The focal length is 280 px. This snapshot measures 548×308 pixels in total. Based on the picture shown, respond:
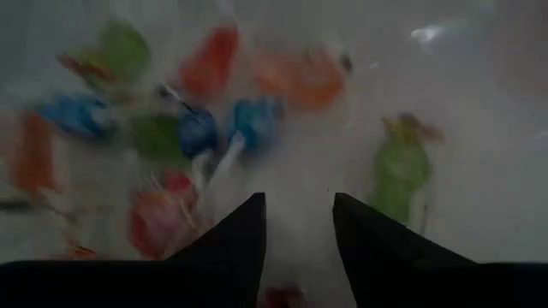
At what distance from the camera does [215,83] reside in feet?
0.50

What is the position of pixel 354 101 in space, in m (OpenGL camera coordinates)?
(0.040, 0.028, -0.144)

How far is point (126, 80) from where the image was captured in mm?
150

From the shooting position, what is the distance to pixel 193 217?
0.12 metres

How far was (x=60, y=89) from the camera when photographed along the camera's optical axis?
0.518 ft

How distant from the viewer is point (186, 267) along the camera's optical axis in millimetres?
35

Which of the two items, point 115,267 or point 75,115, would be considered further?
point 75,115

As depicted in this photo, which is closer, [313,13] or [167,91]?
[167,91]

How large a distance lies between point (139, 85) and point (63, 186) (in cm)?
6.4

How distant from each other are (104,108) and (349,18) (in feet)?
0.50

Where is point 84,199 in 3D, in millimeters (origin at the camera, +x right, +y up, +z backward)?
(-86, -20, -124)

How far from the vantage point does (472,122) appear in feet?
0.46

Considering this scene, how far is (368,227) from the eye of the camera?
7.5 centimetres

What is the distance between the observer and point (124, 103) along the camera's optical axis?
146 millimetres

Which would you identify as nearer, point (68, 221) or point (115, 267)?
point (115, 267)

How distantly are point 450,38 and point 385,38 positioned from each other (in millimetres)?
39

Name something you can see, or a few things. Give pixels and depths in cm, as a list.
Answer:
- green candy [401,171]: 12.4 cm
- blue lollipop [255,120]: 13.0 cm

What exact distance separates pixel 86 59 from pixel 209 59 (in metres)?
0.06
